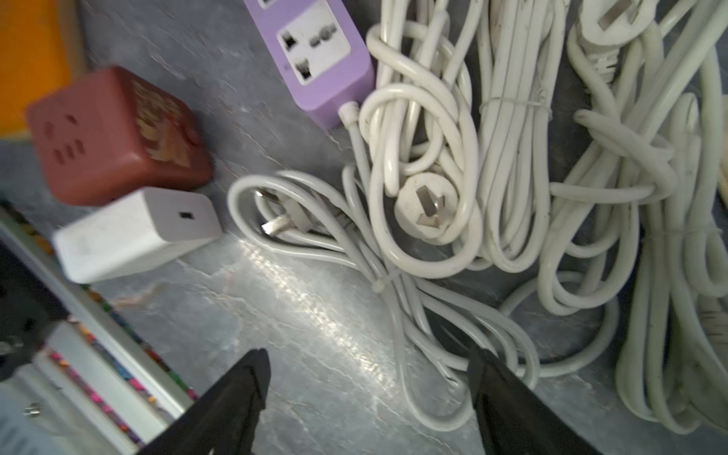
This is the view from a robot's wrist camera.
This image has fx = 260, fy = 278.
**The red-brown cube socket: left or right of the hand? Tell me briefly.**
My answer: left.

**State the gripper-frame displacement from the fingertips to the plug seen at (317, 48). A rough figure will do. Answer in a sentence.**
Shift 0.03 m to the left, 0.11 m up and 0.10 m forward.

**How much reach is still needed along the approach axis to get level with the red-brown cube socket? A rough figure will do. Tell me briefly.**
Roughly 0.07 m ahead of the tips.

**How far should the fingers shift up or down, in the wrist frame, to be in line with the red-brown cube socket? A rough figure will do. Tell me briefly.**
Approximately 0.06 m up.

